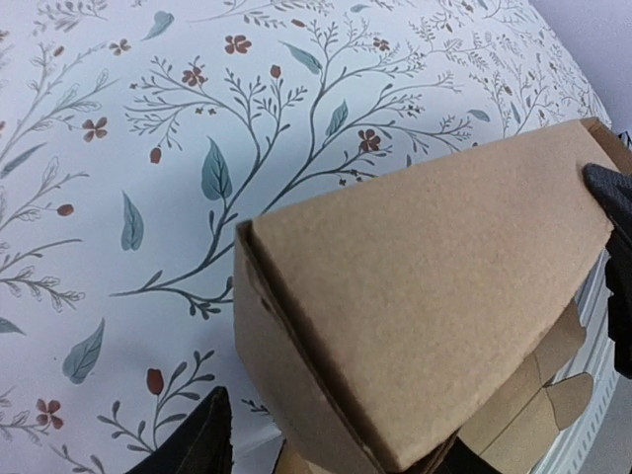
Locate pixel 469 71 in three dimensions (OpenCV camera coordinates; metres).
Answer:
(0.134, -0.137, 0.245)

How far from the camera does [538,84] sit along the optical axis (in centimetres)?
29.7

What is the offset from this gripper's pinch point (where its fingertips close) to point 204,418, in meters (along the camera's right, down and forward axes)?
(-0.028, -0.005, -0.019)

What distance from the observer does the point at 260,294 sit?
0.056m

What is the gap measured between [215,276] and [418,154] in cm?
13.8

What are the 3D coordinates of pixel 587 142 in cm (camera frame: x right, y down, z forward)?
(12.4, -4.0, 11.4)

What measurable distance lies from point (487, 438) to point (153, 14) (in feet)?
1.103

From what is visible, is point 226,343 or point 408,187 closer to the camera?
point 408,187

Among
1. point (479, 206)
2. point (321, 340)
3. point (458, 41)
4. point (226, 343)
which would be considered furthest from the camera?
point (458, 41)

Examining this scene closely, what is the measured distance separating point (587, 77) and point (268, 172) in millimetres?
601

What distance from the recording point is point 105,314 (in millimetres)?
120

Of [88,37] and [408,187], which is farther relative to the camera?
[88,37]

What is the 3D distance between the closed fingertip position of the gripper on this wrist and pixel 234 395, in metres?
0.054

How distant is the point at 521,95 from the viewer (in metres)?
0.272

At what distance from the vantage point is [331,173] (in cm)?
17.2

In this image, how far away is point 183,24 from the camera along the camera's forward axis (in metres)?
0.164

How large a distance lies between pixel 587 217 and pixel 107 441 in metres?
0.201

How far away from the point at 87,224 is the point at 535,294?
162mm

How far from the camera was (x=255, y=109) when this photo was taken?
0.545 feet

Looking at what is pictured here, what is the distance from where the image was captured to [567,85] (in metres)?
0.341

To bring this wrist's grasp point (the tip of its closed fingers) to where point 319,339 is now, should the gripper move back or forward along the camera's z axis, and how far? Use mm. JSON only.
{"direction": "back", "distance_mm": 44}

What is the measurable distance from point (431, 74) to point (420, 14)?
77mm

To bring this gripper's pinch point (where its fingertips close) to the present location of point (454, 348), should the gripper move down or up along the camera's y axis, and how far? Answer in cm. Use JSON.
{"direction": "up", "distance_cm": 3.3}

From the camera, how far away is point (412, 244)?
6.1 cm

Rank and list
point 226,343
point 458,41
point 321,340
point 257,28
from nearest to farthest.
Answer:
point 321,340
point 226,343
point 257,28
point 458,41

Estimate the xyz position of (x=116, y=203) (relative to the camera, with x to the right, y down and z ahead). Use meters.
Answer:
(-0.088, -0.012, 0.132)

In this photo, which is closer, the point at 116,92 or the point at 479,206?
the point at 479,206
